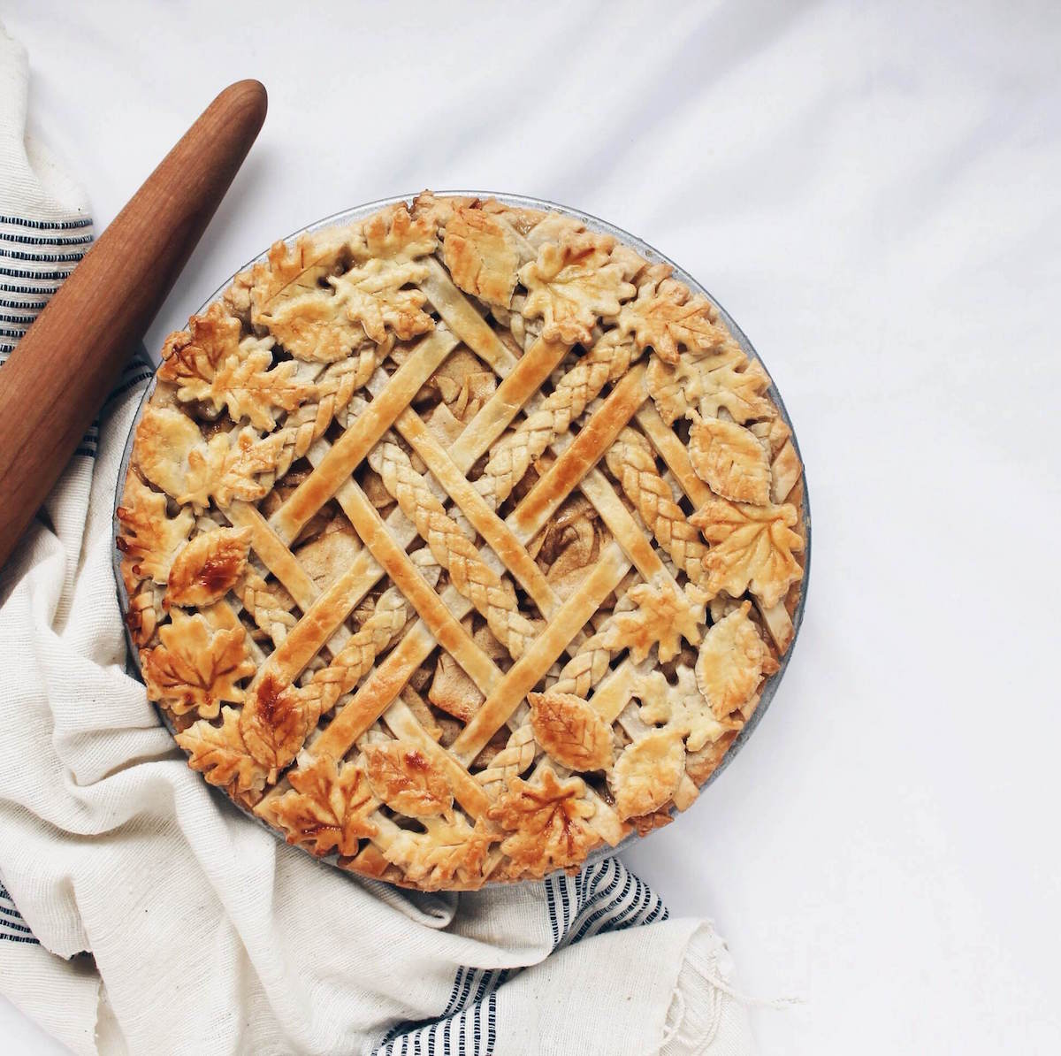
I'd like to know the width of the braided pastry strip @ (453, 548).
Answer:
1.4 centimetres
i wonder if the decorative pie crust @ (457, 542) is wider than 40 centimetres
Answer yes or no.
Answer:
no
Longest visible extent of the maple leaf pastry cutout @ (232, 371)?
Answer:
5.3 centimetres
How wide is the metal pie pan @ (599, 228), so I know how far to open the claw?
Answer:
25.1 centimetres
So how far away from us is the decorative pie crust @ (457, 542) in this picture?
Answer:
56.1 centimetres
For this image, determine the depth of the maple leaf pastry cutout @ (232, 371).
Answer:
55.7 centimetres
